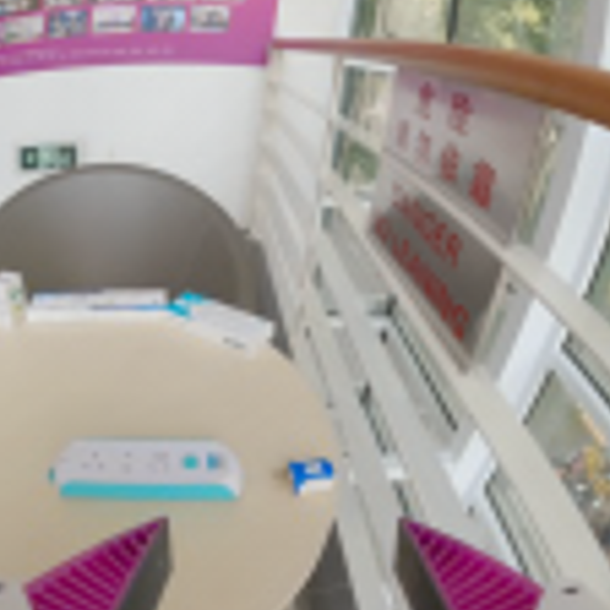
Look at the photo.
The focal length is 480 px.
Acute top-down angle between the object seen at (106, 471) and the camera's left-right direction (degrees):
10°
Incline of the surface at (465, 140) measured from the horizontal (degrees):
90°
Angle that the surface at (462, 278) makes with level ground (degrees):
89°
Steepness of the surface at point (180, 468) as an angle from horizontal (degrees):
2°
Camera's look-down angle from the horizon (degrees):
31°
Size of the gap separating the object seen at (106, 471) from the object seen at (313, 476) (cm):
5.7 cm
